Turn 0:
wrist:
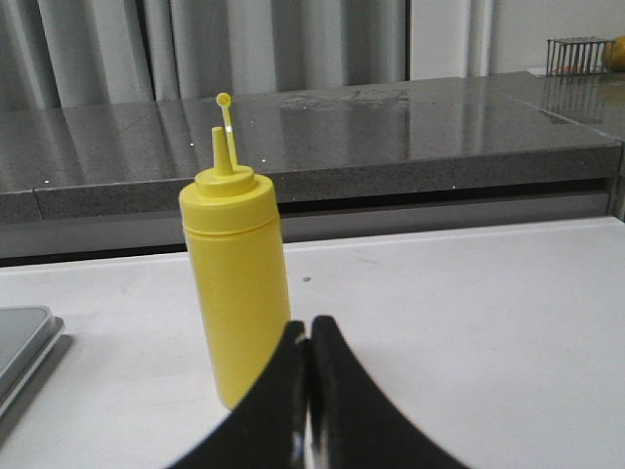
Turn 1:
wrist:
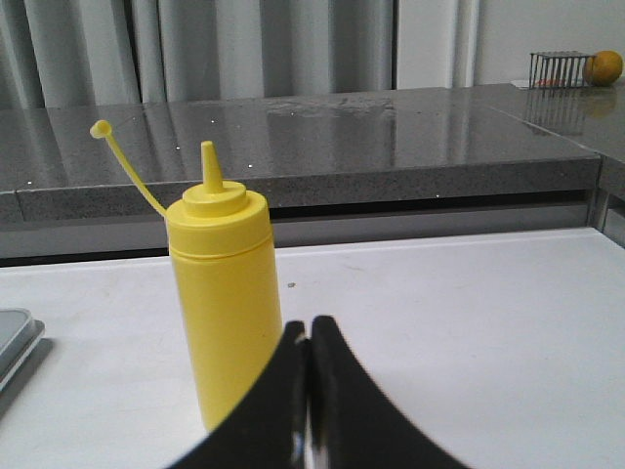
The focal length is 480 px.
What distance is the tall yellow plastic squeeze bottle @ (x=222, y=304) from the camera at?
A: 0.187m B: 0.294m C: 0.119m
B: 0.294m
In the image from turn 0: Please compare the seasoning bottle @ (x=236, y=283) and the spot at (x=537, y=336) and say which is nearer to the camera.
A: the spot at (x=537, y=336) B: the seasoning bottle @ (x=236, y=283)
B: the seasoning bottle @ (x=236, y=283)
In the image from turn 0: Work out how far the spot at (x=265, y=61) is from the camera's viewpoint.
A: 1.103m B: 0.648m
A: 1.103m
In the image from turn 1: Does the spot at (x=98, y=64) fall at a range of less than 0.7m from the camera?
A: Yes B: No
B: No
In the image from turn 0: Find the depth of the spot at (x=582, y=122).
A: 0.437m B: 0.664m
B: 0.664m
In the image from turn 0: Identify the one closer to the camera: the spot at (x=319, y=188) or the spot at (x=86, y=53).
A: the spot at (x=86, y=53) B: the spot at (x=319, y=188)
B: the spot at (x=319, y=188)
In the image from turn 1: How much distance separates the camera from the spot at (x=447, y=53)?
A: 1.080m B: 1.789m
A: 1.080m
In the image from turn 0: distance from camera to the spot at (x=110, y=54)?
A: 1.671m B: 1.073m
B: 1.073m
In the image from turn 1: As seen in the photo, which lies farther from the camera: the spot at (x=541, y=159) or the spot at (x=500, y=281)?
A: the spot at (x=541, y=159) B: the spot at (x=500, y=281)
A: the spot at (x=541, y=159)
